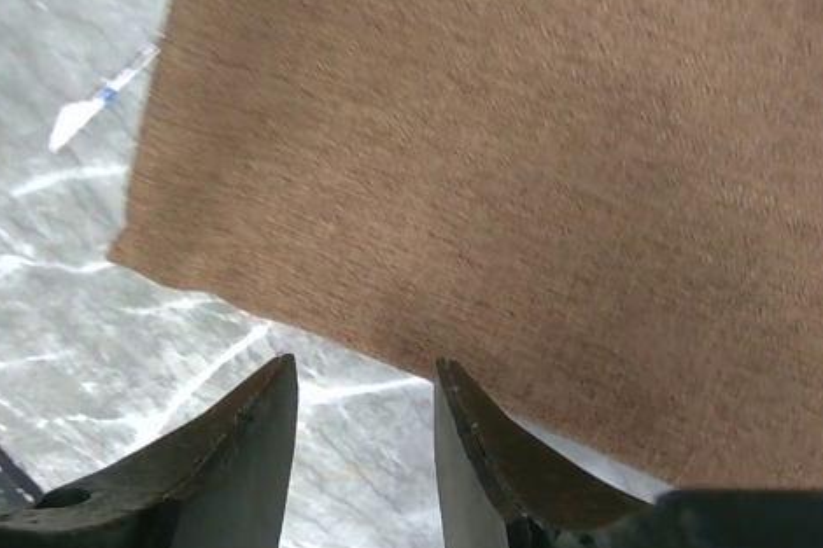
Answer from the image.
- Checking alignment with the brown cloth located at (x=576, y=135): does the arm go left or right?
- right
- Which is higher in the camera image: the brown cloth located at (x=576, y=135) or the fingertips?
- the brown cloth located at (x=576, y=135)
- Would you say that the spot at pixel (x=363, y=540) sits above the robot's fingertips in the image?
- no
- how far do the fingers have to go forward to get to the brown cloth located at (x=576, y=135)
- 0.054 m
